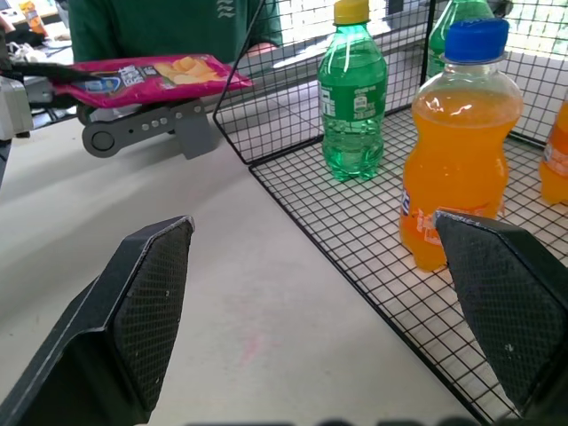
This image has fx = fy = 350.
Question: How far is the surface at column 138, row 333 located from the green soda bottle seen at column 351, row 93?
Answer: 29.1 cm

Question: What is the depth value of the green soda bottle seen at column 351, row 93?
Answer: 31.0 cm

Question: So how far away from us is the surface at column 122, row 101 in this picture?
Answer: 37.2 cm

